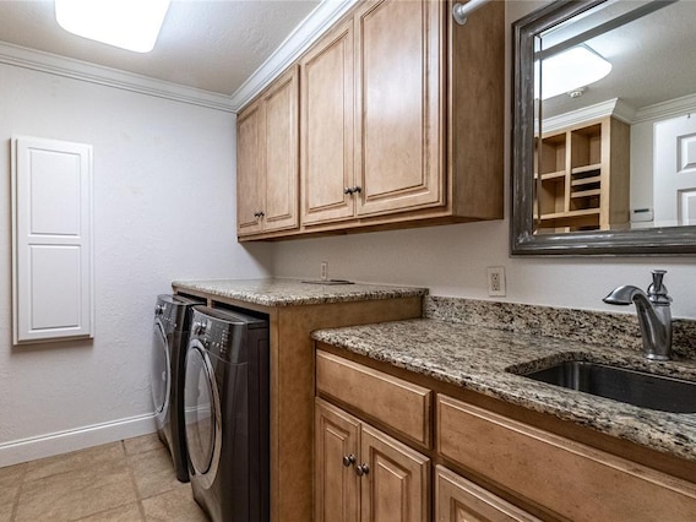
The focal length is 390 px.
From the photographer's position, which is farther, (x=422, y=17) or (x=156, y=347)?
(x=156, y=347)

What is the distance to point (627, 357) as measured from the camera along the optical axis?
1.08 meters

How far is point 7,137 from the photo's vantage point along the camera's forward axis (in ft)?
7.04

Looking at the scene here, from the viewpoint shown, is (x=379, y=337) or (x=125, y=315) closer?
(x=379, y=337)

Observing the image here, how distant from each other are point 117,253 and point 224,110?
1.27 metres

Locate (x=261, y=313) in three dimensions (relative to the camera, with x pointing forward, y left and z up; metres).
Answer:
(1.60, 0.36, -0.21)

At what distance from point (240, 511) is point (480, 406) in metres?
1.04

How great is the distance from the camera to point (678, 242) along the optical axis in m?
1.05

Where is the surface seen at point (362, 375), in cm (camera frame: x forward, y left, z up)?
(120, -4, -35)

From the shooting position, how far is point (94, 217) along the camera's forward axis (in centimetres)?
237

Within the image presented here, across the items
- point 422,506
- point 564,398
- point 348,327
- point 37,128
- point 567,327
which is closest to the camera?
point 564,398

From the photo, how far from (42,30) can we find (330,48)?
1534 millimetres

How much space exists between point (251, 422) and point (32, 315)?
5.34 ft

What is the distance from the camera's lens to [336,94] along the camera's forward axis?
1.76 m

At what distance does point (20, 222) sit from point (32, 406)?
41.6 inches

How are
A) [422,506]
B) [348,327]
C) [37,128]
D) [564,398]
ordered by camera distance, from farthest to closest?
[37,128] → [348,327] → [422,506] → [564,398]

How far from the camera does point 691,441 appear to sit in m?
0.59

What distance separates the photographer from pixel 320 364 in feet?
4.65

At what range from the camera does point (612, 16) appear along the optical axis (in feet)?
3.89

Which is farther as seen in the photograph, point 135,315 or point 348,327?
point 135,315

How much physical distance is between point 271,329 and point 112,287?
159cm

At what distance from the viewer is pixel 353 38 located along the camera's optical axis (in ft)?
5.43

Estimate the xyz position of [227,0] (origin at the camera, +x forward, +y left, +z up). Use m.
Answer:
(1.78, 0.55, 1.19)
